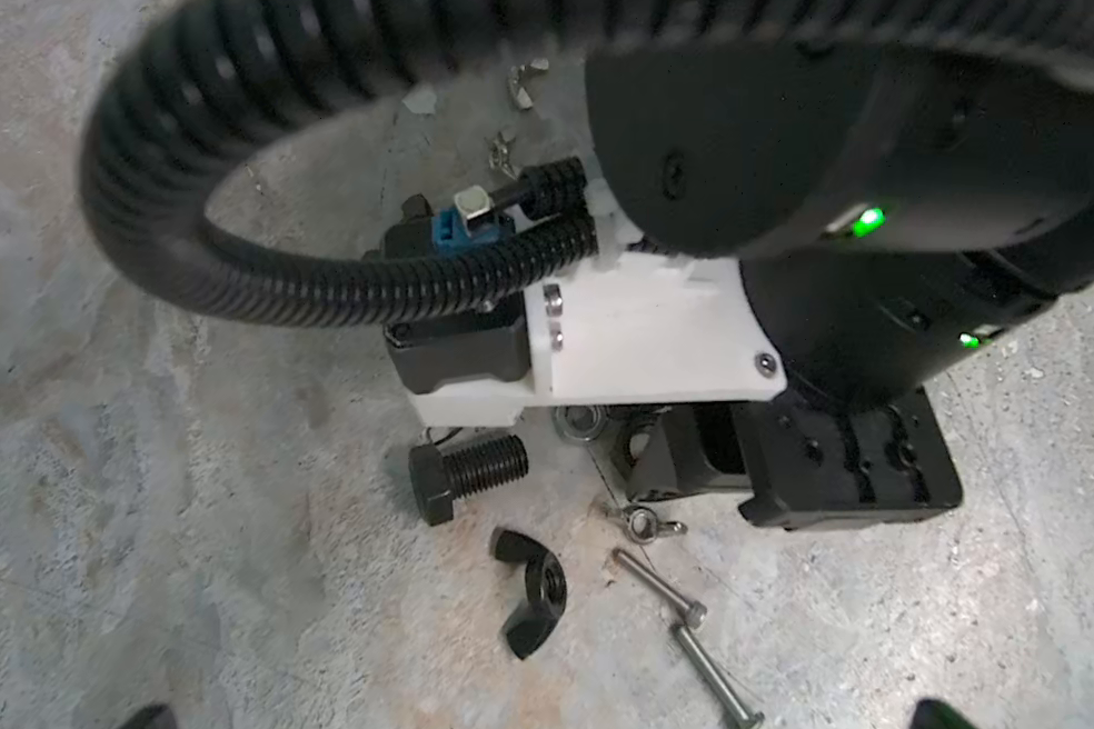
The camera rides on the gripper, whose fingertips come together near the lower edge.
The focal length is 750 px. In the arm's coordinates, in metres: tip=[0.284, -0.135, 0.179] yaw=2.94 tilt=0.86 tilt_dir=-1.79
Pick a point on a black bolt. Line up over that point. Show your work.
Black bolt: at (453, 475)
Spot straight below the gripper: (535, 666)
Error right in the picture: about -0.030 m
Error up in the picture: about 0.058 m
Picture right, in the arm's axes = (cos(yaw), sin(yaw)) = (cos(2.94), sin(2.94)) = (-0.980, 0.200)
Picture up, in the arm's axes = (-sin(yaw), cos(yaw)) = (-0.200, -0.980)
Move = error right * picture right + error up * picture up = -0.030 * (-0.980, 0.200) + 0.058 * (-0.200, -0.980) = (0.018, -0.063) m
Goal = tip + move = (0.284, -0.135) + (0.018, -0.063) = (0.302, -0.198) m
Length of the move = sqrt(0.018^2 + (-0.063)^2) = 0.066 m
Lined up before the move (within 0.02 m)? 0.066 >= 0.02, so no
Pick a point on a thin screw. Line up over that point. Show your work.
Thin screw: at (742, 716)
Spot straight below the gripper: (535, 666)
Error right in the picture: about 0.068 m
Error up in the picture: about -0.015 m
Picture right, in the arm's axes = (cos(yaw), sin(yaw)) = (cos(2.94), sin(2.94)) = (-0.980, 0.200)
Picture up, in the arm's axes = (-sin(yaw), cos(yaw)) = (-0.200, -0.980)
Move = error right * picture right + error up * picture up = 0.068 * (-0.980, 0.200) + (-0.015) * (-0.200, -0.980) = (-0.064, 0.028) m
Goal = tip + move = (0.284, -0.135) + (-0.064, 0.028) = (0.220, -0.107) m
Length of the move = sqrt((-0.064)^2 + 0.028^2) = 0.070 m
Lined up before the move (within 0.02 m)? 0.070 >= 0.02, so no
